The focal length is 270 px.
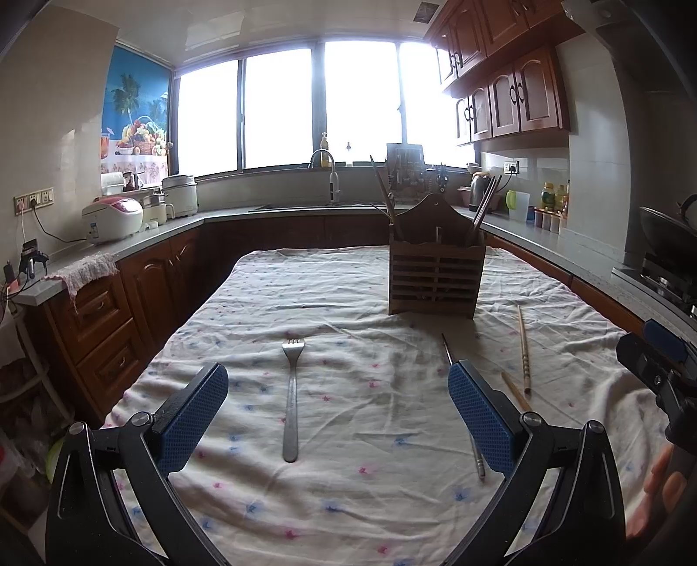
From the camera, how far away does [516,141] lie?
3.649 ft

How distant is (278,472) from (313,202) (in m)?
1.839

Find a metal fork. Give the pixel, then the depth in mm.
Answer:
[290, 399], 250 mm

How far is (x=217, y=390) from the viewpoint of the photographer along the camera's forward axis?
95 mm

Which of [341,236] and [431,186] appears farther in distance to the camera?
[431,186]

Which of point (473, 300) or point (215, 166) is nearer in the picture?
point (473, 300)

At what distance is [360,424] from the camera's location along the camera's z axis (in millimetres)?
219

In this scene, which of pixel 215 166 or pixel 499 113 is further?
pixel 215 166

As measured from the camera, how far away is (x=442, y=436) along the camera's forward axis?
0.196m

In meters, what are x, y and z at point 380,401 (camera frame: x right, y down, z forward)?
(0.045, 0.114, 0.245)

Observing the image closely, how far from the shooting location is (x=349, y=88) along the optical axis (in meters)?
1.739

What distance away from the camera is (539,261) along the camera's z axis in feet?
2.125

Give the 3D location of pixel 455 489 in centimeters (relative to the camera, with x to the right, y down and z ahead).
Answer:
(9.0, 15.4, 14.4)

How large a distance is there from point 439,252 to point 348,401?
24.1 cm

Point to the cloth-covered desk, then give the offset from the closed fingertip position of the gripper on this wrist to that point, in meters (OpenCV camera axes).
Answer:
(348, 278), offset (0.028, -0.049, 0.419)

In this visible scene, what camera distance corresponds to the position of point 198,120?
1.821 m

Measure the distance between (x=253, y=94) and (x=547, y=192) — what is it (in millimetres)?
2246

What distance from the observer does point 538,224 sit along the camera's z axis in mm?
1000

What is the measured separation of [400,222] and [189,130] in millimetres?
2384
